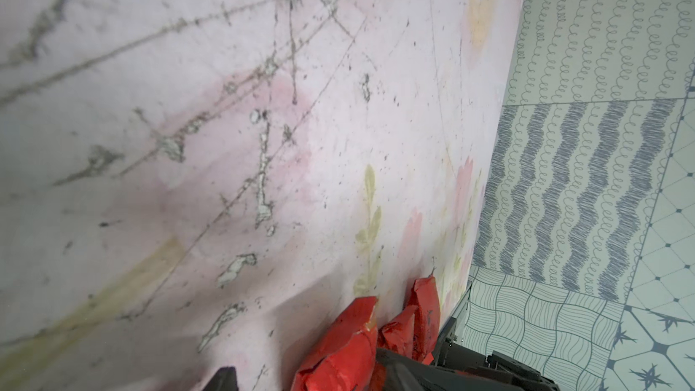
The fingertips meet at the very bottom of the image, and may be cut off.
Input: Give me the range from the camera to the red tea bag seen at (331, 378).
Output: 0.128 m.
Input: Lateral offset, tool tip to the red tea bag seen at (331, 378)?
Output: Right: 0.009 m.
